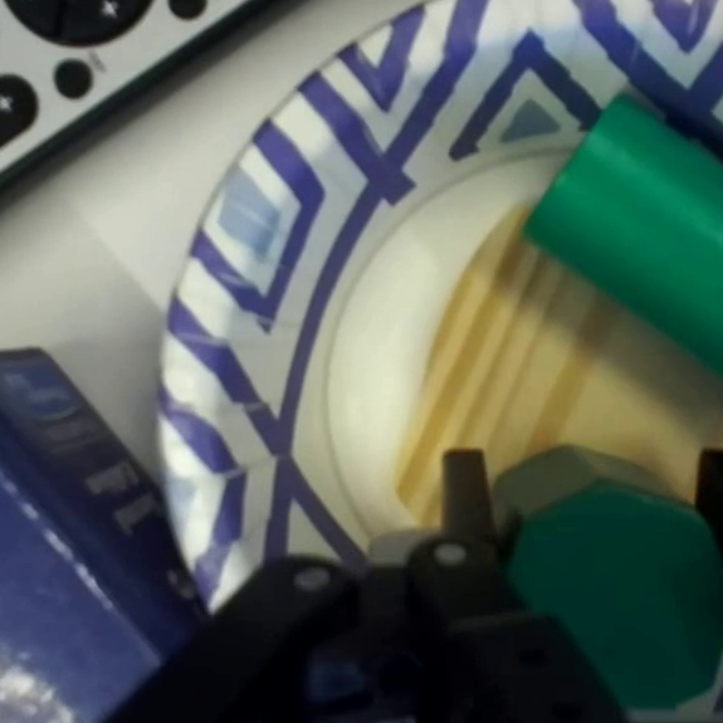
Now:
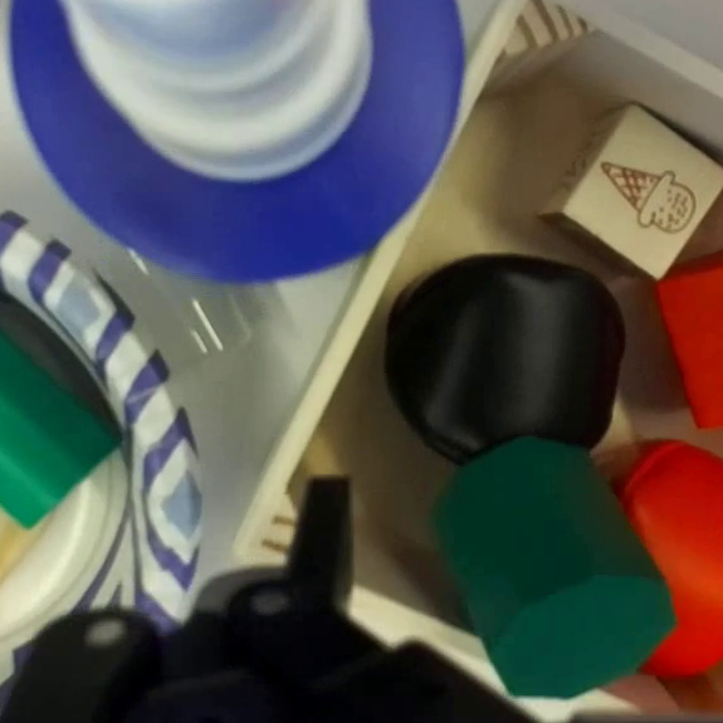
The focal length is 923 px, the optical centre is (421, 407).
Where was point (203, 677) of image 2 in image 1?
on the gripper
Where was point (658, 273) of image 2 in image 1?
out of view
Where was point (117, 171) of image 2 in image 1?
out of view
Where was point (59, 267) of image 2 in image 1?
out of view
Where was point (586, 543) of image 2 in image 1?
out of view
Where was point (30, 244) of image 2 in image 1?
out of view
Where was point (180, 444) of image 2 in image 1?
out of view
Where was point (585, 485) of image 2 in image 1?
out of view
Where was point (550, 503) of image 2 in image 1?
out of view
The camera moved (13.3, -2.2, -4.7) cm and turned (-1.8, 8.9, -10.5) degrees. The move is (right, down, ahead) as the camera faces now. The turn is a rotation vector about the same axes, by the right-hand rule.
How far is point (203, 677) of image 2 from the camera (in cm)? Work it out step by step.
Same point in image 1: it moves with the camera, so can't triangulate
Depth by eye ≈ 11.1 cm
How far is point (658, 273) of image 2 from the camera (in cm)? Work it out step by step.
Same point in image 1: out of view, so can't triangulate
Depth by eye ≈ 22.5 cm
